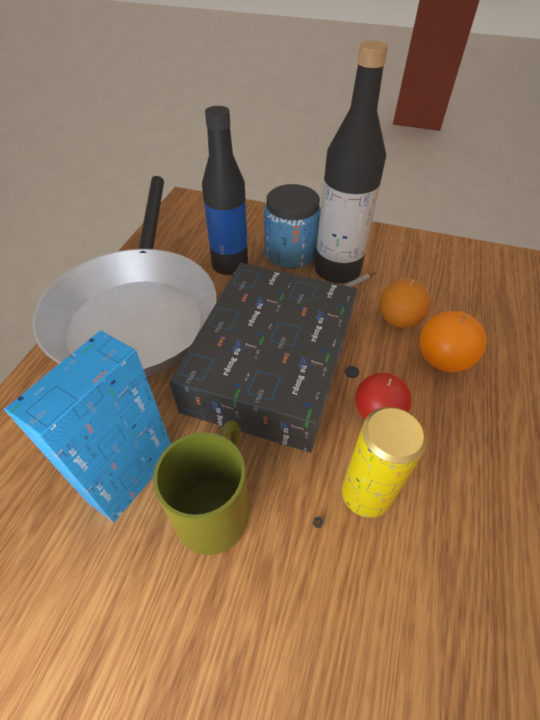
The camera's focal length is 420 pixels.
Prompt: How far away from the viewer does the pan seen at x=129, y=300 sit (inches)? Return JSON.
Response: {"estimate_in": 24.9}

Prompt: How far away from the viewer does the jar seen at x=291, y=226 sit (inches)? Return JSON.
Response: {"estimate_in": 24.5}

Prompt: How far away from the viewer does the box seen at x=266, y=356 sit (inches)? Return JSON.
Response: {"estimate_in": 19.1}

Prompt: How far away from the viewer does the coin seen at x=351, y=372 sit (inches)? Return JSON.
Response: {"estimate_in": 21.8}

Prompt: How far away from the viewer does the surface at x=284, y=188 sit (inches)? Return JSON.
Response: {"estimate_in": 25.5}

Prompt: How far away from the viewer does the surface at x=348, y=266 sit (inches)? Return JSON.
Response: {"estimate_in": 25.3}

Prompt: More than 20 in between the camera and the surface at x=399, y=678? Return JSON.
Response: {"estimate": false}

